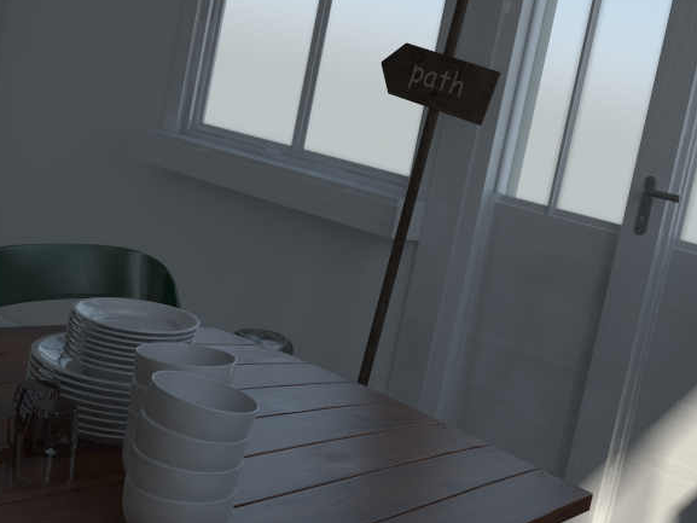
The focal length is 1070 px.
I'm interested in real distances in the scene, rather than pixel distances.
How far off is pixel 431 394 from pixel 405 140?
903mm

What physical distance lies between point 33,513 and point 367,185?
2.54 m

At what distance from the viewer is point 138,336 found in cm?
170

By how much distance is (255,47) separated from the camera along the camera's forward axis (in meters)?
4.35

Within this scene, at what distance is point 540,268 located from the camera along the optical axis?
341 cm

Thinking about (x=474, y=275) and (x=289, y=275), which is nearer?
(x=474, y=275)

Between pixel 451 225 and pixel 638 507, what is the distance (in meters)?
1.09

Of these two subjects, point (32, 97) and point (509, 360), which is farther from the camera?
point (32, 97)

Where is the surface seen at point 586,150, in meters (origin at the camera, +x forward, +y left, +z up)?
(3.32, -0.75, 0.35)

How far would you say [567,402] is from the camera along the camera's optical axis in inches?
131

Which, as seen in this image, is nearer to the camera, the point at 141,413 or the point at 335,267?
the point at 141,413

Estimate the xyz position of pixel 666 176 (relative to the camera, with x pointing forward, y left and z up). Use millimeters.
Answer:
(3052, -926, 246)

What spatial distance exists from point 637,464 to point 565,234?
0.74 meters

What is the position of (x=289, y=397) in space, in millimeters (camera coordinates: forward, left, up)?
(2146, 115, -269)

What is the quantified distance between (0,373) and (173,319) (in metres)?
0.35

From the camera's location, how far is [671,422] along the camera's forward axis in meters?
3.10

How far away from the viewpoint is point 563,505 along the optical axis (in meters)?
1.82

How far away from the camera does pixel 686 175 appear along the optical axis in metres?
3.07

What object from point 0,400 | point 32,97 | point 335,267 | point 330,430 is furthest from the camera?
point 32,97

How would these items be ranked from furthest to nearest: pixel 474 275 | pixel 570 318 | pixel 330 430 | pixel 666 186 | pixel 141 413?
pixel 474 275, pixel 570 318, pixel 666 186, pixel 330 430, pixel 141 413

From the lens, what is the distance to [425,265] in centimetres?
364

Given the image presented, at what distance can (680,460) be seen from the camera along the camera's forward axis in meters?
3.08

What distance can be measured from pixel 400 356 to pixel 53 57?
251 cm
